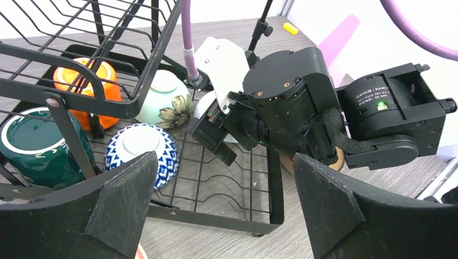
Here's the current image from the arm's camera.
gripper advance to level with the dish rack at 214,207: 6.8 cm
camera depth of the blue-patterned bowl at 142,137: 33.9 cm
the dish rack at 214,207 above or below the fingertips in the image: Below
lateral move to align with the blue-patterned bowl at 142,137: 12.3 cm left
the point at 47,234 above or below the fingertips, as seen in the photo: Below
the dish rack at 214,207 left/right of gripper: Left
